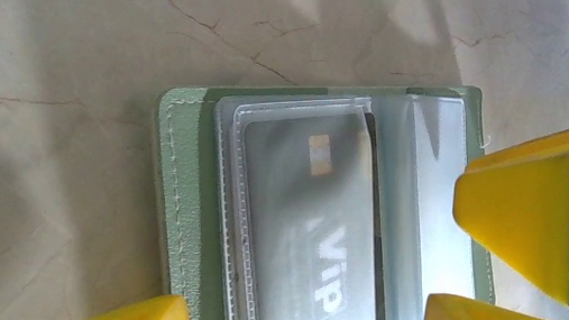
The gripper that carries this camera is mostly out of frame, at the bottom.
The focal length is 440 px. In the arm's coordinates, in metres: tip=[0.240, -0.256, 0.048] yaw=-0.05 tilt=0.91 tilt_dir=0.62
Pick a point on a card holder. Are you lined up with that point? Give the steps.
Card holder: at (179, 217)
Where the gripper would land if it went straight down: (244, 300)
Offset right in the picture ≈ -0.016 m
Offset up in the picture ≈ 0.021 m
Picture right, in the arm's axes = (cos(yaw), sin(yaw)) = (cos(-0.05), sin(-0.05)) = (0.999, -0.050)
Picture up, in the arm's axes = (-sin(yaw), cos(yaw)) = (0.050, 0.999)
Move = offset right · picture right + offset up · picture up = -0.016 · (0.999, -0.050) + 0.021 · (0.050, 0.999) = (-0.015, 0.022) m
Target = tip + move = (0.240, -0.256) + (-0.015, 0.022) = (0.225, -0.234) m
Distance to move = √((-0.015)² + 0.022²) = 0.027 m
Lined up (within 0.02 m)? 0.027 ≥ 0.02, so no
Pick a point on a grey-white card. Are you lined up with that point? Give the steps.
Grey-white card: at (309, 252)
Where the gripper would land if it went straight down: (244, 300)
Offset right in the picture ≈ 0.021 m
Offset up in the picture ≈ 0.010 m
Picture right, in the arm's axes = (cos(yaw), sin(yaw)) = (cos(-0.05), sin(-0.05)) = (0.999, -0.050)
Picture up, in the arm's axes = (-sin(yaw), cos(yaw)) = (0.050, 0.999)
Move = offset right · picture right + offset up · picture up = 0.021 · (0.999, -0.050) + 0.010 · (0.050, 0.999) = (0.021, 0.009) m
Target = tip + move = (0.240, -0.256) + (0.021, 0.009) = (0.261, -0.247) m
Distance to move = √(0.021² + 0.009²) = 0.023 m
Lined up (within 0.02 m)? 0.023 ≥ 0.02, so no
